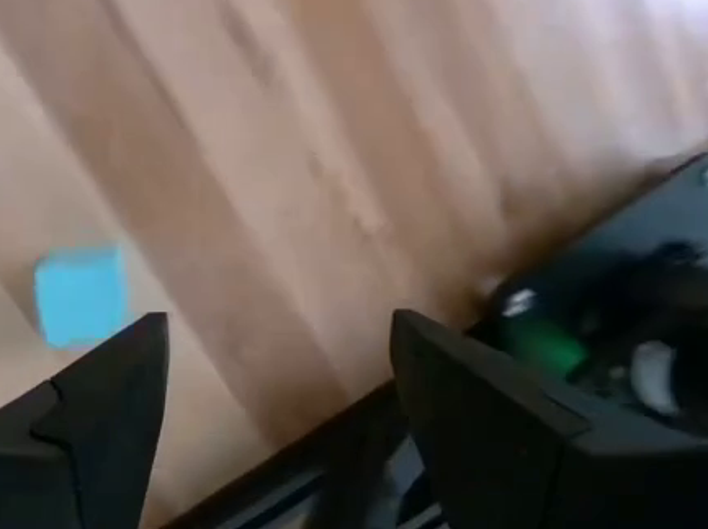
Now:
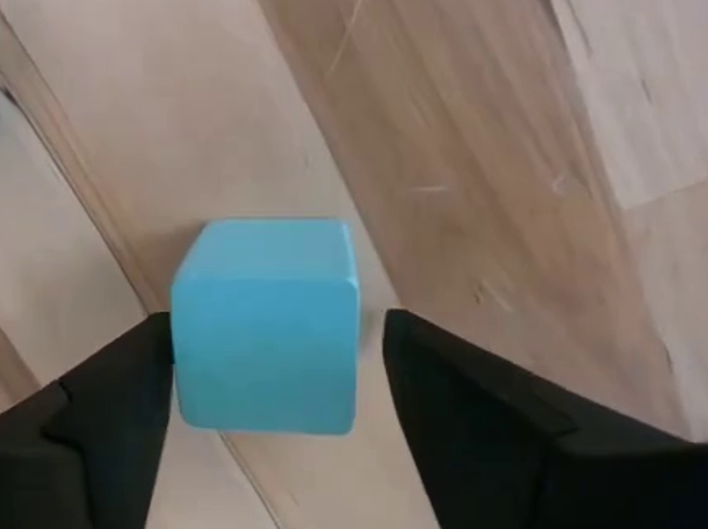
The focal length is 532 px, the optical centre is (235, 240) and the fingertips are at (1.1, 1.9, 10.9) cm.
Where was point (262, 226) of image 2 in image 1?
[77, 249]
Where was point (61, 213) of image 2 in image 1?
out of view
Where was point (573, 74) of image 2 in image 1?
[209, 159]
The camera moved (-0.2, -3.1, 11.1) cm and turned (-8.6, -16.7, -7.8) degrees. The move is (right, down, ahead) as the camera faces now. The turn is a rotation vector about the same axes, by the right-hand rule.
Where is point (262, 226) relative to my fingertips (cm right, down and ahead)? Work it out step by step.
Match in image 1: (77, 249)
Lens distortion: small
With the camera's turn undone = (77, 249) rotated by (8.6, 16.7, 7.8) degrees = (241, 159)
Parallax in y = 159 - 226 = -67 px
Pixels from centre = 159 - 240 = -81 px
Depth = (focal length * move down - pixels from centre * move ahead) / parallax = (532 * (-3.1) - (-81) * 11.1) / (-67) = (-1649.2 - (-899.1)) / (-67) = -750.1 / (-67) = 11.2 cm
Right of the camera = (x - centre x) * depth / focal length = (262 - 235) * 11.2 / 532 = 0.6 cm
Down from the camera = (y - centre y) * depth / focal length = (226 - 240) * 11.2 / 532 = -0.3 cm
Offset = (right, down, depth) - fingertips = (0.6, -0.3, 11.2) - (1.1, 1.9, 10.9) = (-0.5, -2.2, 0.3) cm
Would closing now pinch that exact spot? no
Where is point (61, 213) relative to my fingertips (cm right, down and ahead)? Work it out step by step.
Match in image 1: out of view, so can't triangulate
Estimated depth ~ 11.5 cm
Right of the camera = (x - centre x) * depth / focal length = (61 - 235) * 11.5 / 532 = -3.8 cm
Down from the camera = (y - centre y) * depth / focal length = (213 - 240) * 11.5 / 532 = -0.6 cm
Offset = (right, down, depth) - fingertips = (-3.8, -0.6, 11.5) - (1.1, 1.9, 10.9) = (-4.9, -2.5, 0.6) cm
Would closing now pinch that exact spot? no
